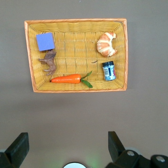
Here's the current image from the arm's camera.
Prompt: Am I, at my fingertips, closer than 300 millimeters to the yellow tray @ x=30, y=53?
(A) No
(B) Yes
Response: A

